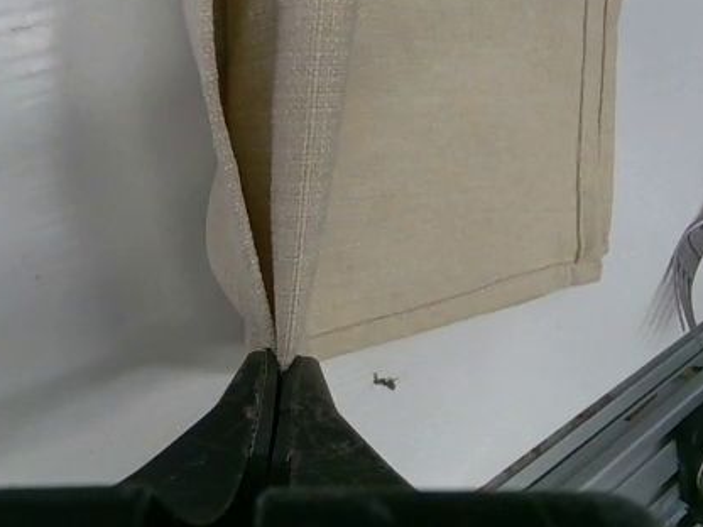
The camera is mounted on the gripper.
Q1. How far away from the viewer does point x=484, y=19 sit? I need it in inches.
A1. 9.8

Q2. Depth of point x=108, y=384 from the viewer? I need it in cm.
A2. 18.2

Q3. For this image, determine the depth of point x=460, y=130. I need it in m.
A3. 0.251

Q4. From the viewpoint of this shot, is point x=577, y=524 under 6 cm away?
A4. Yes

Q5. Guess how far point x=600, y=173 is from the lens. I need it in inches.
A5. 12.1

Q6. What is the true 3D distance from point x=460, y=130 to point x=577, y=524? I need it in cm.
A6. 22.8

